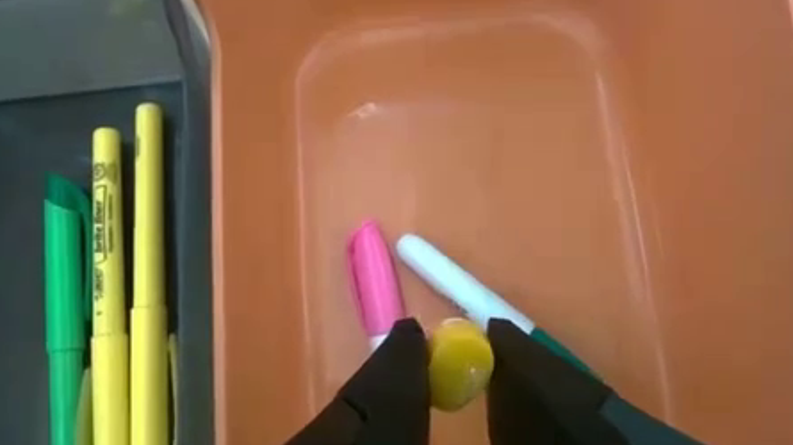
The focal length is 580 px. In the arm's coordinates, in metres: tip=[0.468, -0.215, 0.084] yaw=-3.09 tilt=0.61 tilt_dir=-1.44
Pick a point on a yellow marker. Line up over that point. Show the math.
Yellow marker: pixel (460, 362)
Going straight down, the gripper lands at: (448, 340)
Error right in the image ≈ 0.002 m
Error up in the image ≈ -0.005 m
Image right, in the arm's axes = (cos(yaw), sin(yaw)) = (cos(-3.09), sin(-3.09)) = (-0.999, -0.052)
Image up, in the arm's axes = (-sin(yaw), cos(yaw)) = (0.052, -0.999)
Move = error right × image right + error up × image up = 0.002 × (-0.999, -0.052) + (-0.005) × (0.052, -0.999) = (-0.002, 0.005) m
Target = tip + move = (0.468, -0.215) + (-0.002, 0.005) = (0.466, -0.210) m
Length of the move = √((-0.002)² + 0.005²) = 0.005 m
Lined up to begin with (within 0.02 m)? 0.005 < 0.02, so yes
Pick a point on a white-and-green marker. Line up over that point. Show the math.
White-and-green marker: pixel (465, 292)
Going straight down, the gripper lands at: (448, 340)
Error right in the image ≈ 0.008 m
Error up in the image ≈ 0.022 m
Image right, in the arm's axes = (cos(yaw), sin(yaw)) = (cos(-3.09), sin(-3.09)) = (-0.999, -0.052)
Image up, in the arm's axes = (-sin(yaw), cos(yaw)) = (0.052, -0.999)
Move = error right × image right + error up × image up = 0.008 × (-0.999, -0.052) + 0.022 × (0.052, -0.999) = (-0.007, -0.022) m
Target = tip + move = (0.468, -0.215) + (-0.007, -0.022) = (0.461, -0.237) m
Length of the move = √((-0.007)² + (-0.022)²) = 0.023 m
Lined up to begin with (within 0.02 m)? 0.023 ≥ 0.02, so no
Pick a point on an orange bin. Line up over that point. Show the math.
Orange bin: pixel (711, 184)
Going straight down, the gripper lands at: (448, 340)
Error right in the image ≈ 0.073 m
Error up in the image ≈ 0.045 m
Image right, in the arm's axes = (cos(yaw), sin(yaw)) = (cos(-3.09), sin(-3.09)) = (-0.999, -0.052)
Image up, in the arm's axes = (-sin(yaw), cos(yaw)) = (0.052, -0.999)
Move = error right × image right + error up × image up = 0.073 × (-0.999, -0.052) + 0.045 × (0.052, -0.999) = (-0.071, -0.049) m
Target = tip + move = (0.468, -0.215) + (-0.071, -0.049) = (0.397, -0.264) m
Length of the move = √((-0.071)² + (-0.049)²) = 0.086 m
Lined up to begin with (within 0.02 m)? 0.086 ≥ 0.02, so no
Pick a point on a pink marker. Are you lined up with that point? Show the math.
Pink marker: pixel (375, 278)
Going straight down, the gripper lands at: (448, 340)
Error right in the image ≈ -0.022 m
Error up in the image ≈ 0.027 m
Image right, in the arm's axes = (cos(yaw), sin(yaw)) = (cos(-3.09), sin(-3.09)) = (-0.999, -0.052)
Image up, in the arm's axes = (-sin(yaw), cos(yaw)) = (0.052, -0.999)
Move = error right × image right + error up × image up = -0.022 × (-0.999, -0.052) + 0.027 × (0.052, -0.999) = (0.023, -0.026) m
Target = tip + move = (0.468, -0.215) + (0.023, -0.026) = (0.491, -0.241) m
Length of the move = √(0.023² + (-0.026)²) = 0.035 m
Lined up (within 0.02 m)? 0.035 ≥ 0.02, so no
